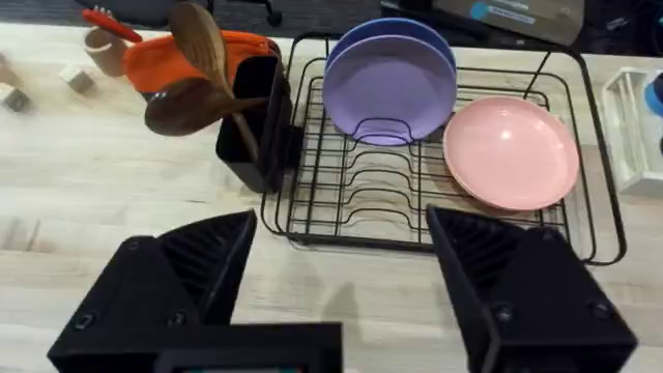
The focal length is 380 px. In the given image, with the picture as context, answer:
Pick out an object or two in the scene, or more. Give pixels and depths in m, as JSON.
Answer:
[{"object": "black utensil holder", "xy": [254, 119], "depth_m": 0.469}, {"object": "rack", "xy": [435, 197], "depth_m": 0.526}]

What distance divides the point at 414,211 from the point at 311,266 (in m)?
0.158

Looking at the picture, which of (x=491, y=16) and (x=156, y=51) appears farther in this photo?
(x=491, y=16)

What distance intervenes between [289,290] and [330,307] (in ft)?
0.185

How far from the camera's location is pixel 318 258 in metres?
0.497

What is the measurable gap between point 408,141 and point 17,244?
55.9 cm

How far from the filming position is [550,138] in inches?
20.59

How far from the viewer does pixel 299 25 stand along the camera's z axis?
164.9cm

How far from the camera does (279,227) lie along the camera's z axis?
49.6 centimetres

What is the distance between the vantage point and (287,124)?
519 mm

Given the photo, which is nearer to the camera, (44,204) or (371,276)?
(371,276)

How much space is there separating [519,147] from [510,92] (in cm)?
11.4

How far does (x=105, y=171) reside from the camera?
55.8 centimetres

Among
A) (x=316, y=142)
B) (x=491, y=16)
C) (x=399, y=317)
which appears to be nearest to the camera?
(x=399, y=317)

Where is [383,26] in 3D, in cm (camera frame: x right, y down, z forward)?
(5.7, -18.5, 45.3)

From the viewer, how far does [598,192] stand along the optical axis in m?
0.525

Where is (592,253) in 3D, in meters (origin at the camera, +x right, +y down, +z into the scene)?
(0.315, 0.089, 0.466)

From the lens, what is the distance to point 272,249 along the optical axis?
50.4 cm
